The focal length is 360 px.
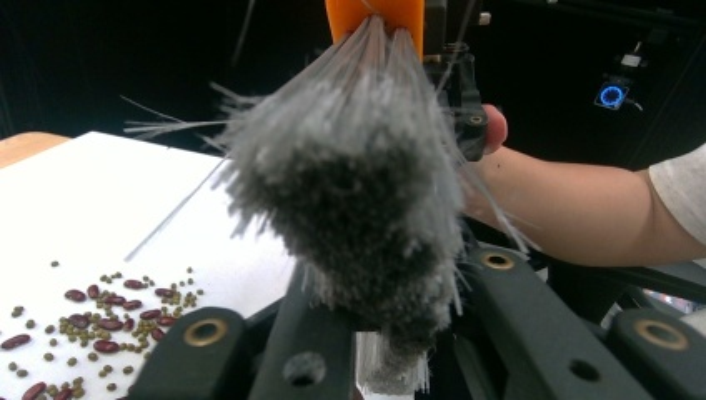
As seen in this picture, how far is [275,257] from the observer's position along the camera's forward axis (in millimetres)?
384

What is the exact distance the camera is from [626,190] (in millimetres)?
334

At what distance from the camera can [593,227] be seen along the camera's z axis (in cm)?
33.0

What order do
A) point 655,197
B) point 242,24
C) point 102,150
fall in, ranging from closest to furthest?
point 655,197 < point 102,150 < point 242,24

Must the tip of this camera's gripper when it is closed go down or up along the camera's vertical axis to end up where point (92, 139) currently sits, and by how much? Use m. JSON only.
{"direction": "up", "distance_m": 0.099}

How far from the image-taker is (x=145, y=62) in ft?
3.362

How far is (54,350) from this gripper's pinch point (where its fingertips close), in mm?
277

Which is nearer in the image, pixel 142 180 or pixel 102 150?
pixel 142 180

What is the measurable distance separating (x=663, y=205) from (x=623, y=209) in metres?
0.034

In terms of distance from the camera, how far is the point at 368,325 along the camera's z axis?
0.214 feet

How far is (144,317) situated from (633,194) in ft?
1.449

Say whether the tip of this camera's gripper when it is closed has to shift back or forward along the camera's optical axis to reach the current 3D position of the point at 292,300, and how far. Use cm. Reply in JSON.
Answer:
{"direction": "back", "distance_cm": 4.6}

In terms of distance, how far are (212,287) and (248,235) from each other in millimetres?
89

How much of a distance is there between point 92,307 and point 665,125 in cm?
117.4

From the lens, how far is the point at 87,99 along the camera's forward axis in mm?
1090

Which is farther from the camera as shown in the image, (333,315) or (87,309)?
(87,309)

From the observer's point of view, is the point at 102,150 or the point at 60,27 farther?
the point at 60,27

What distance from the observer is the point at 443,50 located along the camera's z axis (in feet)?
0.596

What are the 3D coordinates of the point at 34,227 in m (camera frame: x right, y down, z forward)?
(-0.316, 0.028, 0.357)

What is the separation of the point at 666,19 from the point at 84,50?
1484 millimetres

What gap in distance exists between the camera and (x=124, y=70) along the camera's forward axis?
1.041m

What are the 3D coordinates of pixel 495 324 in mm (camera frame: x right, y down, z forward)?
(24, 21, 61)

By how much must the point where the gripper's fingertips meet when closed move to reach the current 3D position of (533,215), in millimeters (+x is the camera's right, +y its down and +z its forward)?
(157, 9, 218)

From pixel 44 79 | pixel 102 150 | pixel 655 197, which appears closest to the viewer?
pixel 655 197

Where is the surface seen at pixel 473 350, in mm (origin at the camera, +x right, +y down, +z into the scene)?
(23, 29, 68)

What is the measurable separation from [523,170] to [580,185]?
0.059 m

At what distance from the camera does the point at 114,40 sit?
3.309ft
